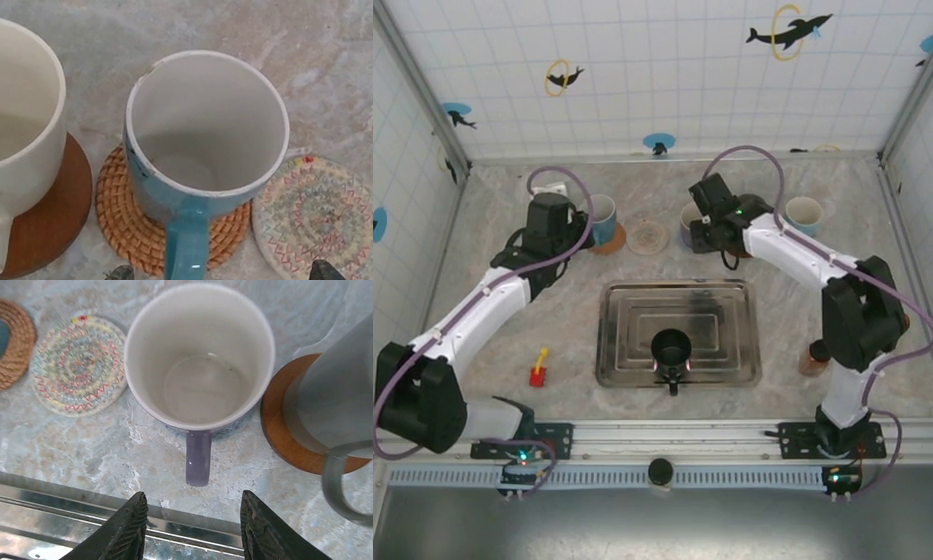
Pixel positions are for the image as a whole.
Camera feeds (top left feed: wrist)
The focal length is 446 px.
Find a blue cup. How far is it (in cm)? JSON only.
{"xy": [207, 132], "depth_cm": 28.6}
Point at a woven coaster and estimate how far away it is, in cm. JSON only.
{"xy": [320, 220], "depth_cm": 32.5}
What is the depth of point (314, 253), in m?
0.31
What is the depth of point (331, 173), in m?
0.35
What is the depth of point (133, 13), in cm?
38.2
